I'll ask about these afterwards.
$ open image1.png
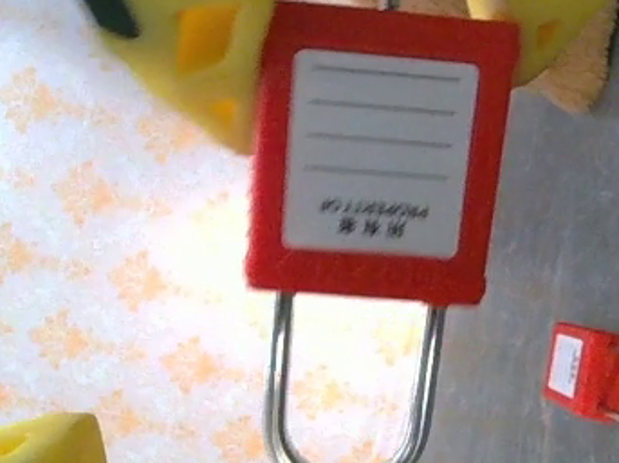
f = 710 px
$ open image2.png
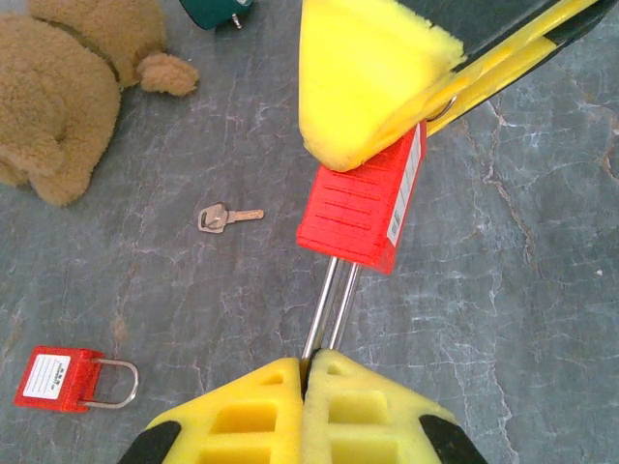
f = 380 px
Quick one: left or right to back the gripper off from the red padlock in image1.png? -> left
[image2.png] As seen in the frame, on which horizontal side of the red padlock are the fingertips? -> right
